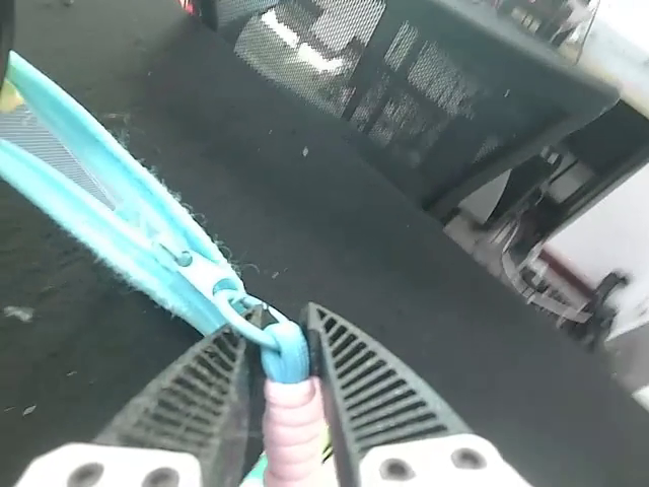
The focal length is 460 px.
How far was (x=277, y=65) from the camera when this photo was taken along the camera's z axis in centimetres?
55.6

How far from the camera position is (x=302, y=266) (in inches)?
15.50

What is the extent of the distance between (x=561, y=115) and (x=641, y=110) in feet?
3.202

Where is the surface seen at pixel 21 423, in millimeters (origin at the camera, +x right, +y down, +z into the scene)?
(-167, 105, 259)

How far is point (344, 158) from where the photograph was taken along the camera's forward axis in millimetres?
499

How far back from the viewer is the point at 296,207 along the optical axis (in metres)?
0.431

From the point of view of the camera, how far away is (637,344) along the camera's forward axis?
4.597 ft

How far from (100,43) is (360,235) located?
12.71 inches

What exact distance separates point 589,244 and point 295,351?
5.436 feet

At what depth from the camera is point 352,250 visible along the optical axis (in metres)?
0.426

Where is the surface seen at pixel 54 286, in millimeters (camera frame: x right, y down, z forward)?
(-176, 33, 308)

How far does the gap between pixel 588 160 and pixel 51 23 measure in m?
1.381

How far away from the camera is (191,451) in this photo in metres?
0.080

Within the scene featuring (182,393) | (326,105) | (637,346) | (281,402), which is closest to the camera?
(182,393)

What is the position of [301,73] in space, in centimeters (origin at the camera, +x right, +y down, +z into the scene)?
(-2.0, -19.4, 54.5)

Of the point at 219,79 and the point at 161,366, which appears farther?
the point at 219,79

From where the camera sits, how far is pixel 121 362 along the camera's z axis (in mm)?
297

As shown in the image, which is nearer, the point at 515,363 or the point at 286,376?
the point at 286,376

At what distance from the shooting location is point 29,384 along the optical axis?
0.271 m

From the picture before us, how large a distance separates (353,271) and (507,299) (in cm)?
17.0

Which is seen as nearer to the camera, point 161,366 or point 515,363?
point 161,366

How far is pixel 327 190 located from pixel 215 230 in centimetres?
12.9

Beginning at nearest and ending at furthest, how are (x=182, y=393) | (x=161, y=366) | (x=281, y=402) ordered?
(x=182, y=393), (x=281, y=402), (x=161, y=366)
